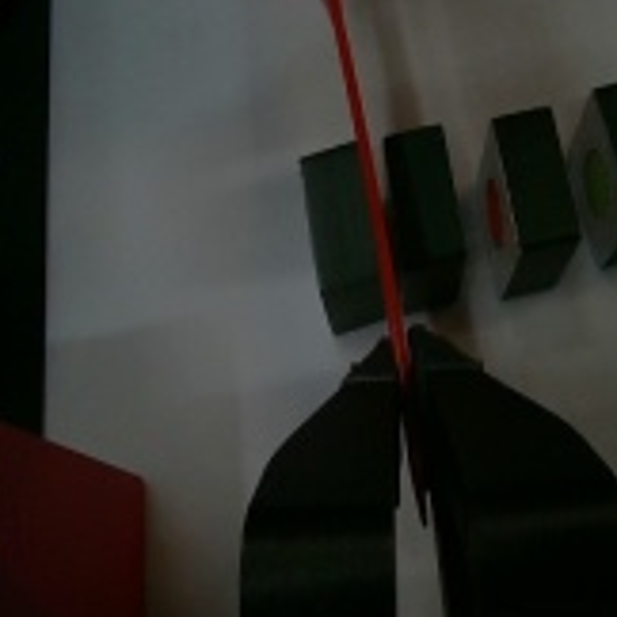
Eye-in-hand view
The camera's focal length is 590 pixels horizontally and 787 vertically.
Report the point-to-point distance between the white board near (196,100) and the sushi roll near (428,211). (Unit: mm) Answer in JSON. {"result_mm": 112}
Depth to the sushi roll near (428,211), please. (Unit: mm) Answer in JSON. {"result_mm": 166}
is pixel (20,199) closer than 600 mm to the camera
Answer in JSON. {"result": true}
